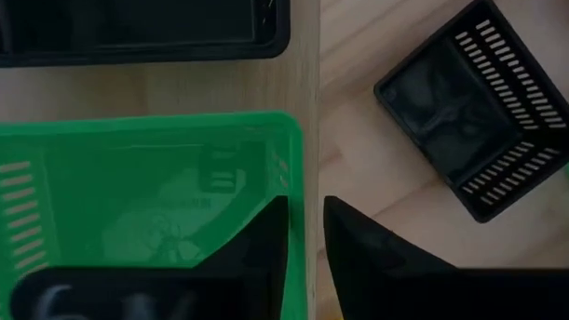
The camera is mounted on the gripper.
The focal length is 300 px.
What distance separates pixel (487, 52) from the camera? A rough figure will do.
26 cm
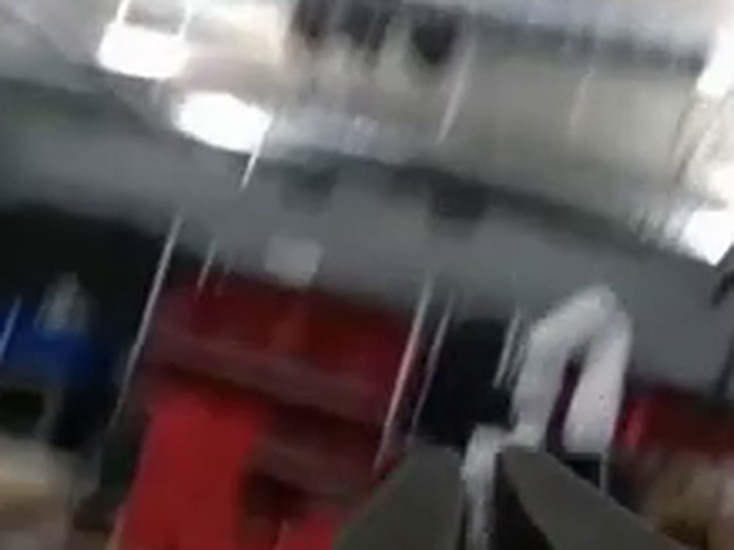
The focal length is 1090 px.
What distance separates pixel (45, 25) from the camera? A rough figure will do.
475 cm
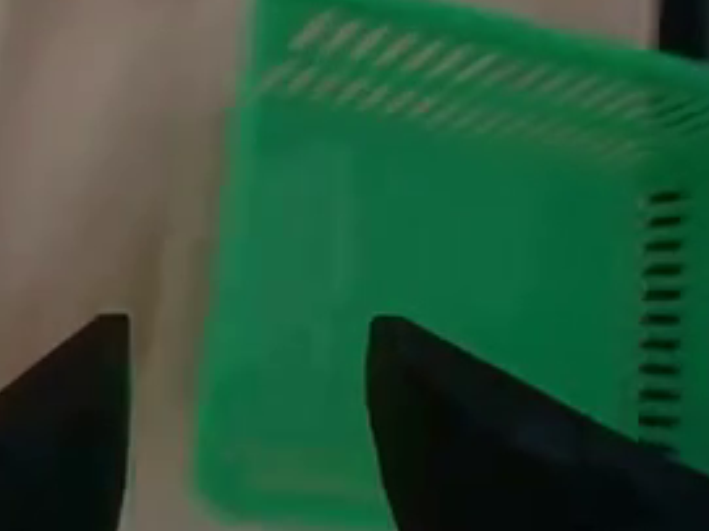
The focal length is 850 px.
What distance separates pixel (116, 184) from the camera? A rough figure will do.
21 cm
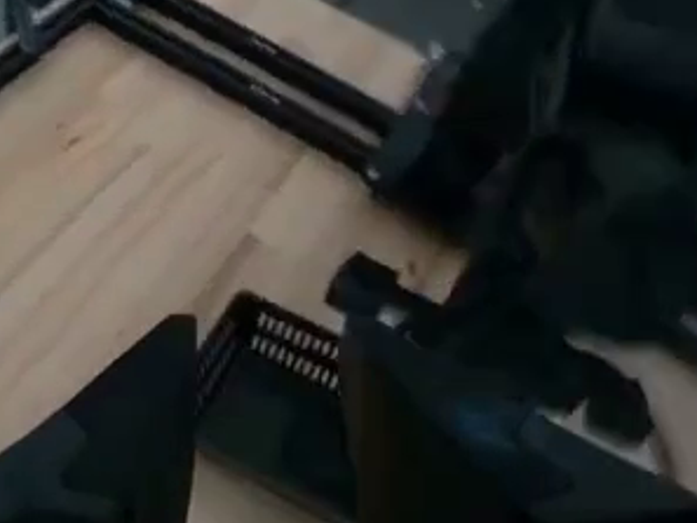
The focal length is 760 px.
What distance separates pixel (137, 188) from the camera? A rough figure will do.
60 cm
